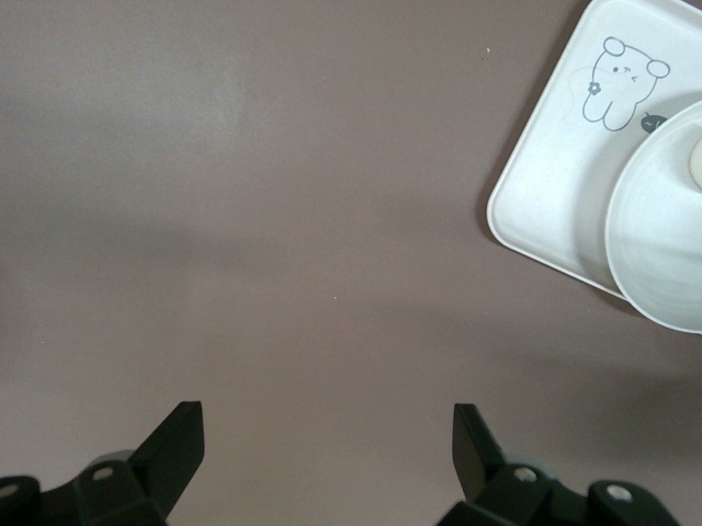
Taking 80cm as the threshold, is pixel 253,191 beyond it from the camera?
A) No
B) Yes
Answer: A
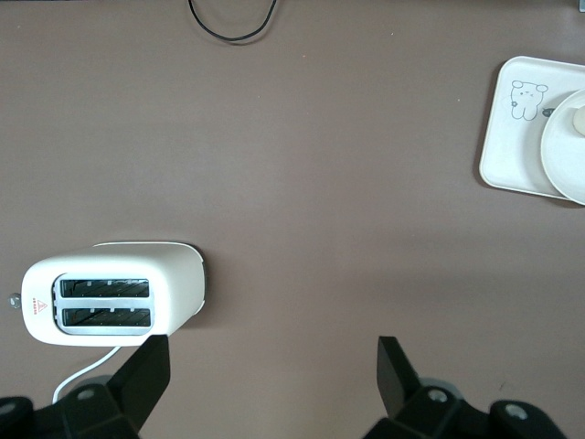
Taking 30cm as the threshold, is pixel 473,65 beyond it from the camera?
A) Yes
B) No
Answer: A
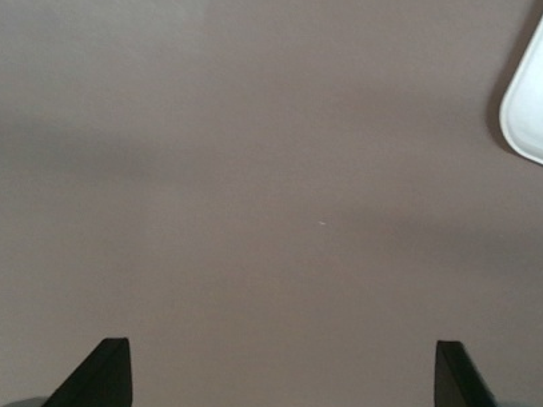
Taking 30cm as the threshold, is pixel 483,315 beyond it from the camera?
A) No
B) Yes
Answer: B
